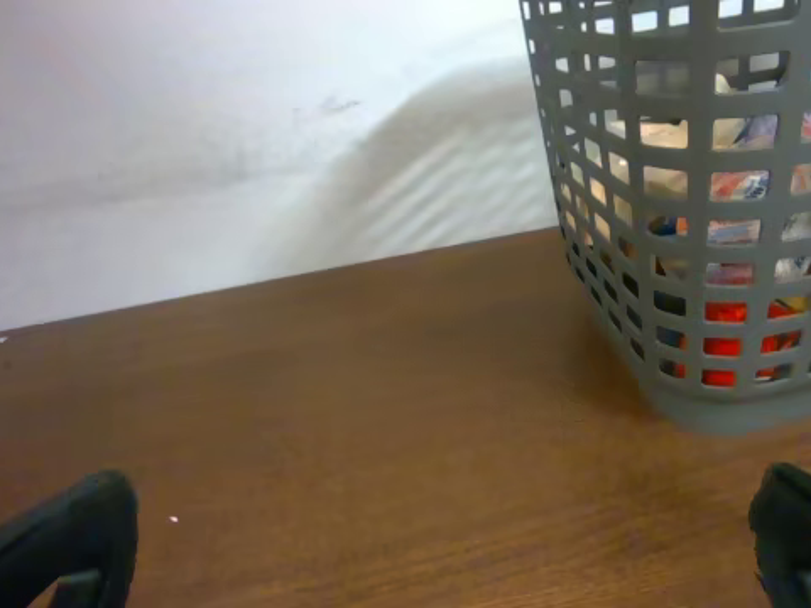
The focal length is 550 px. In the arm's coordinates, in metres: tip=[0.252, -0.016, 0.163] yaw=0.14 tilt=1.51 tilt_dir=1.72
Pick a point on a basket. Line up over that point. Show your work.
Basket: at (612, 254)
Going straight down, the gripper lands: below the image
Error right in the image ≈ 0.070 m
Error up in the image ≈ 0.227 m
Image right, in the arm's axes = (cos(yaw), sin(yaw)) = (cos(0.14), sin(0.14)) = (0.990, 0.140)
Image up, in the arm's axes = (-sin(yaw), cos(yaw)) = (-0.140, 0.990)
Move = error right × image right + error up × image up = 0.070 × (0.990, 0.140) + 0.227 × (-0.140, 0.990) = (0.038, 0.235) m
Goal = tip + move = (0.252, -0.016) + (0.038, 0.235) = (0.290, 0.219) m
Length of the move = √(0.038² + 0.235²) = 0.238 m
Lined up to begin with (within 0.02 m)? 0.238 ≥ 0.02, so no
